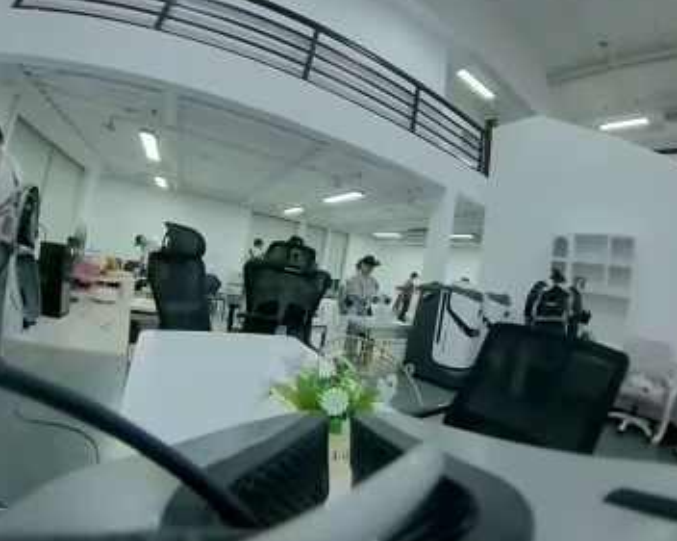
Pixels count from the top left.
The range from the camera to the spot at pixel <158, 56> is 1.8 metres.
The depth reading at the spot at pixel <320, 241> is 6.0 metres.
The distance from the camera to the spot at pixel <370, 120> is 2.9 metres.
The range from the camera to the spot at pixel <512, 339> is 0.9 metres.
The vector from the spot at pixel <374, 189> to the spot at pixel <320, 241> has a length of 1.7 metres.
